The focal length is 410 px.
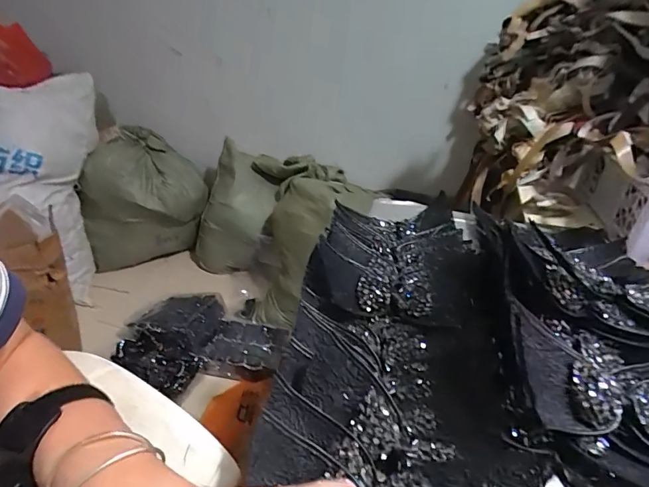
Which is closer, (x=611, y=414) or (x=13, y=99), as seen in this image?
(x=611, y=414)

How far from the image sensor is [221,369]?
1.245 metres

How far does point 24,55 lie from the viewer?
53.47 inches

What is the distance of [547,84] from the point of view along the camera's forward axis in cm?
90.4

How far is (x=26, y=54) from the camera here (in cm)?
136.4

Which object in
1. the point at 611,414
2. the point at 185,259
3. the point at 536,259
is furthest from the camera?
the point at 185,259

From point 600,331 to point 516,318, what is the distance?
0.346 ft

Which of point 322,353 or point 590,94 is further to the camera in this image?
point 590,94

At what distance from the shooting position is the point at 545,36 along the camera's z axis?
0.930 m

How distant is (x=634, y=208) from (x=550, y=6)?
70.1 centimetres

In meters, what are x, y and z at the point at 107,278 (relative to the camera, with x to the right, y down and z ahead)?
(-0.839, 0.135, 1.593)

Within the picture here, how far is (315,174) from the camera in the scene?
166.9 cm

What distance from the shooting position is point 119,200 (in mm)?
1521

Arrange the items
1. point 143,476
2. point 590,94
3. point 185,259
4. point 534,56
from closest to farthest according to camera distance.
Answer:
1. point 143,476
2. point 590,94
3. point 534,56
4. point 185,259

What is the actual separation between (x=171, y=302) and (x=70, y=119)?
2.232ft

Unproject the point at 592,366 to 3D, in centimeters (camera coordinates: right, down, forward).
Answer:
(24.7, 11.3, 37.8)

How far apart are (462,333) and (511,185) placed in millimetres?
636

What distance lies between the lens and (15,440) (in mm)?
261

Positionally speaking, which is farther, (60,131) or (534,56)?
(60,131)

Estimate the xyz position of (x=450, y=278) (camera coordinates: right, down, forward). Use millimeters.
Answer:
(157, 43, 511)

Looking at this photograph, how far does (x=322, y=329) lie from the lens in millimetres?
422

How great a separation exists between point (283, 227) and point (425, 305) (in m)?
0.979

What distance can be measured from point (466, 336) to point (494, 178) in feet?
2.147
